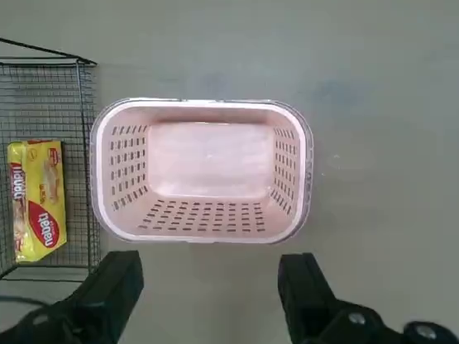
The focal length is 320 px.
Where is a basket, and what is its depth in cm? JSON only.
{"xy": [192, 171], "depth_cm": 60.2}
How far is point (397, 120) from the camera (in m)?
0.59
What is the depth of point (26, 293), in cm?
63.6
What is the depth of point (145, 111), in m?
0.47
